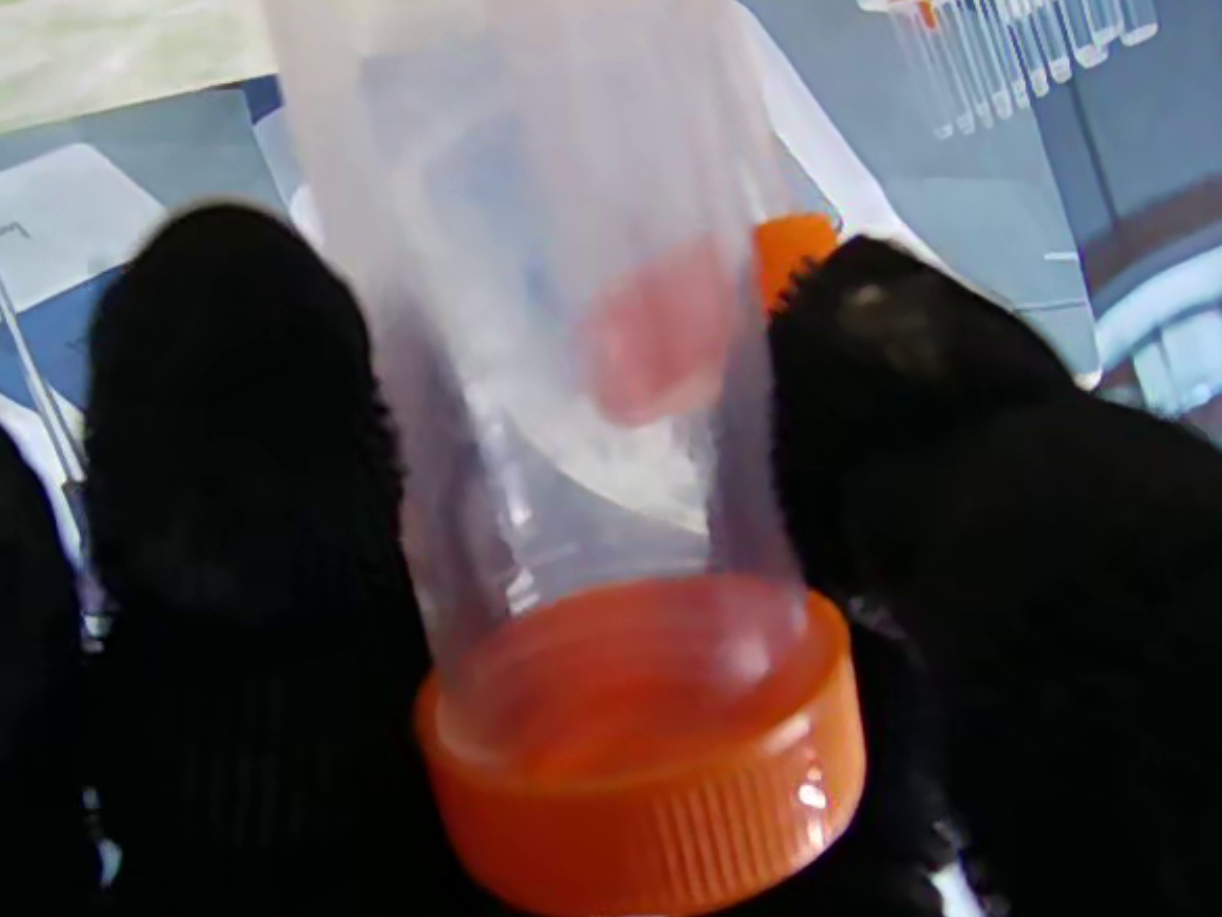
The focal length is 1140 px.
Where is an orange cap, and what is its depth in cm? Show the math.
Position in the image: (642, 790)
Endpoints: (619, 585), (667, 916)
Apparent size = √((667 − 619)² + (916 − 585)²) = 334 px
True size ≈ 2.7 cm
Depth = focal length × true size ÷ apparent size = 1140 × 2.7 ÷ 334 = 9.2 cm
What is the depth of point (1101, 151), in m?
1.061
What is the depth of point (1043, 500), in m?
0.067
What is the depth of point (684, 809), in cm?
8.9
